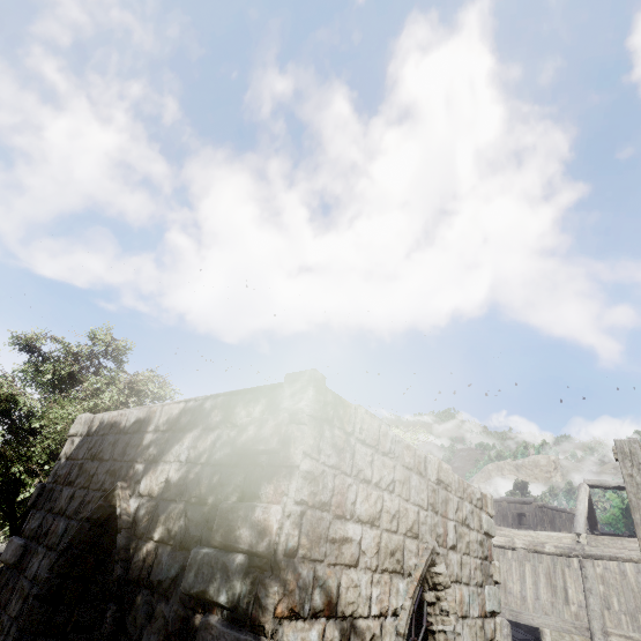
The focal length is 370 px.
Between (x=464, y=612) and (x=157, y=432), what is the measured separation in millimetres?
5285

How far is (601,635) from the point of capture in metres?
12.2

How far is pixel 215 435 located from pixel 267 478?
1112mm

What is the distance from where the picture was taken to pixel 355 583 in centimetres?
358

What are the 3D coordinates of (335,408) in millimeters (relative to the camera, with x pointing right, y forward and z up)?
(164, 3992, -1007)

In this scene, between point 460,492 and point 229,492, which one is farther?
point 460,492

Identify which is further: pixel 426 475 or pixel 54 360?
pixel 54 360

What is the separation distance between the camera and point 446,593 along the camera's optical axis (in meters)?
4.98

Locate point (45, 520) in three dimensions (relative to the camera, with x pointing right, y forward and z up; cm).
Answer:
(-438, 579, -325)

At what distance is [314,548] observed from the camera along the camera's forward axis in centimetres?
327

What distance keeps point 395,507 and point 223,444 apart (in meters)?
2.27

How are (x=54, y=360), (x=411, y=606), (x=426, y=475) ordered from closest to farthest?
(x=411, y=606) < (x=426, y=475) < (x=54, y=360)

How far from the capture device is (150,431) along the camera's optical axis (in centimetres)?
524

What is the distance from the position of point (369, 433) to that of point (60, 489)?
17.6 feet

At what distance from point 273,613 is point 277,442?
133cm

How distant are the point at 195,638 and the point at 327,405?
88.9 inches

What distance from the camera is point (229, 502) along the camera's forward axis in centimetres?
352

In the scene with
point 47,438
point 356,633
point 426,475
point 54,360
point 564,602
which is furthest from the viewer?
point 564,602

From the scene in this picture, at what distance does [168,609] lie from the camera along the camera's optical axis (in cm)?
333

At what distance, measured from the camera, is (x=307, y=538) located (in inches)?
127

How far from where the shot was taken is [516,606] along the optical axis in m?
14.1

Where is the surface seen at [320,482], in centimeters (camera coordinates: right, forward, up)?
(0, 353, -162)

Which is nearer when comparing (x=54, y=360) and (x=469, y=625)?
(x=469, y=625)
